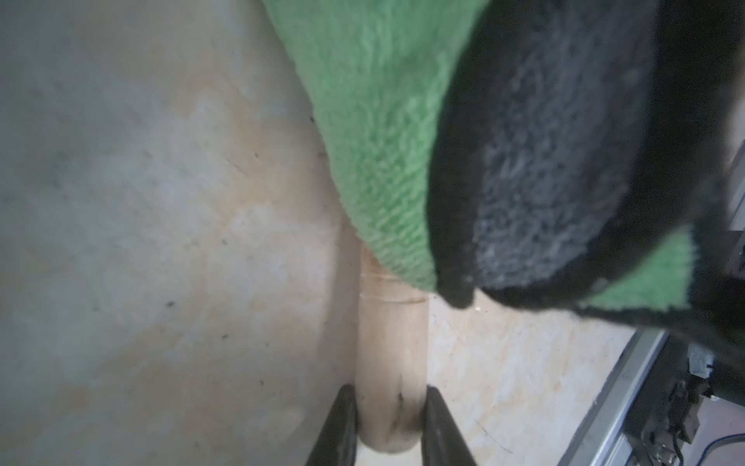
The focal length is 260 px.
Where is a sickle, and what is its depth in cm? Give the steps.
Location: (391, 354)
Edge pixels: (356, 348), (427, 351)
Apparent size = sqrt((427 - 356)^2 + (351 - 348)^2) = 71 px
Actual size: about 2.2 cm
Depth = focal length * actual size / apparent size = 260 * 2.2 / 71 = 8.1 cm
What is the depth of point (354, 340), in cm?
9.2
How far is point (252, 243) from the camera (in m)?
0.076
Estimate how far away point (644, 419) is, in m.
0.180
